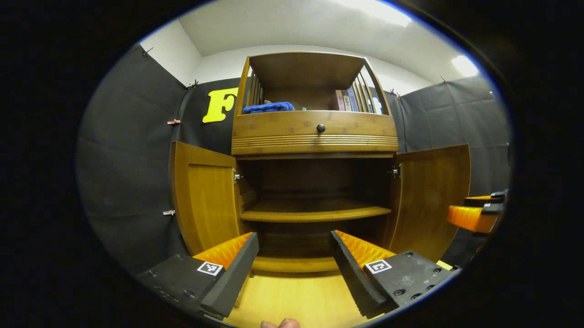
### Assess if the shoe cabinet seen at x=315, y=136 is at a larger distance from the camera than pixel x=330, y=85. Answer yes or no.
no

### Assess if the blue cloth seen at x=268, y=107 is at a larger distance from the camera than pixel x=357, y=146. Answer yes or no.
yes

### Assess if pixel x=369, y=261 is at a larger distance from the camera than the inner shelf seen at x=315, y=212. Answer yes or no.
no

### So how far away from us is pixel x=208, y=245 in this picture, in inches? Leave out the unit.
8.8

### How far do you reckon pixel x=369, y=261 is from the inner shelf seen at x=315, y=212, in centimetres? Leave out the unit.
44.9

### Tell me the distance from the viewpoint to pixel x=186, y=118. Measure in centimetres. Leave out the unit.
85.2

